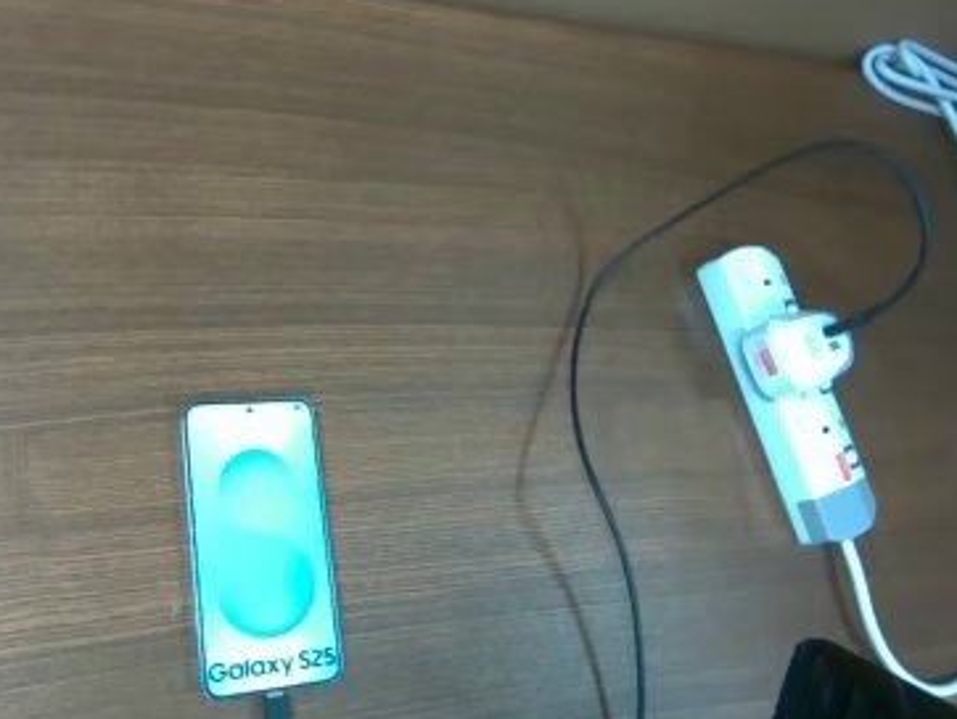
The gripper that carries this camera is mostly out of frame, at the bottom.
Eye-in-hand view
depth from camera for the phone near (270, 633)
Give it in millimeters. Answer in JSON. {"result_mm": 425}
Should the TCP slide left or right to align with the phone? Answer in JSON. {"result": "left"}
